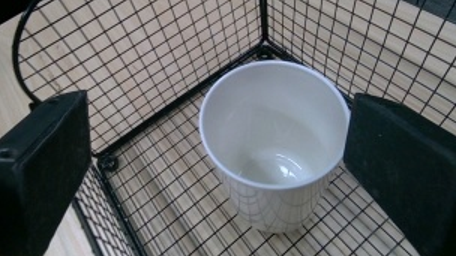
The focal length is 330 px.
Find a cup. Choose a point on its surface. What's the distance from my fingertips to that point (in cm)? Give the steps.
Where the fingertips would meet: at (211, 108), depth ≈ 11.2 cm
Cup: at (273, 145), depth ≈ 24.0 cm
Forward = object depth − fingertip depth = 24.0 − 11.2 = 12.8 cm
Right of the fingertips ≈ 5.7 cm
Down from the fingertips ≈ 3.7 cm
Distance = √(forward² + right² + down²) = √(12.8² + 5.7² + 3.7²) = 14.5 cm
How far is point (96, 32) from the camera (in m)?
0.409
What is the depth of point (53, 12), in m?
0.456
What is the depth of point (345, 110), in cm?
15.2
